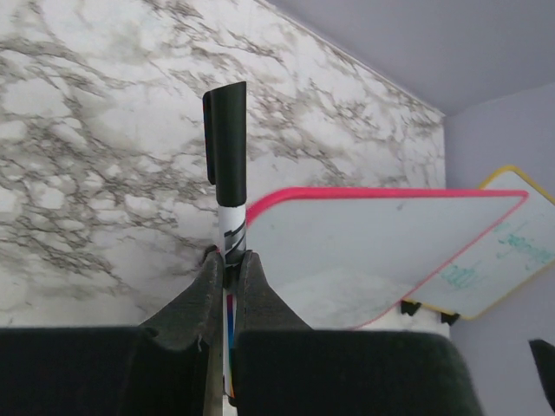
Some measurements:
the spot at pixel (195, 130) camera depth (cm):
46.8
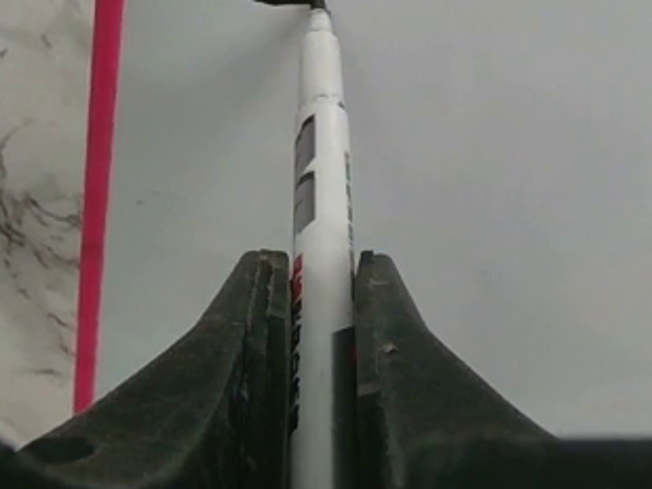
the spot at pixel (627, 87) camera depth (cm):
21.1
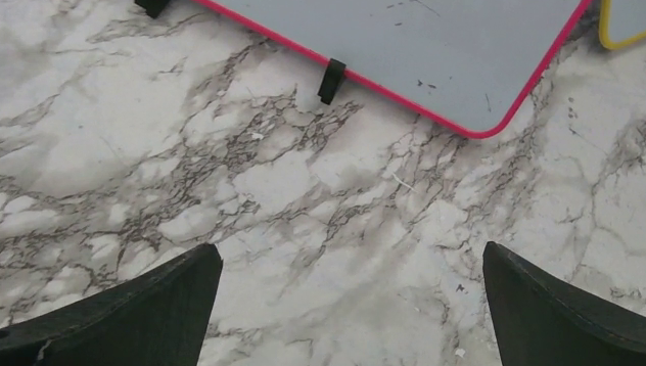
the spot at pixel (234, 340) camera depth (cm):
29.6
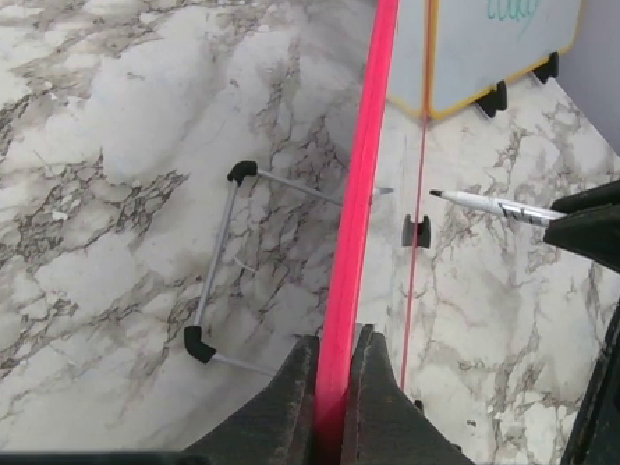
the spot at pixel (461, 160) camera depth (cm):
60.5
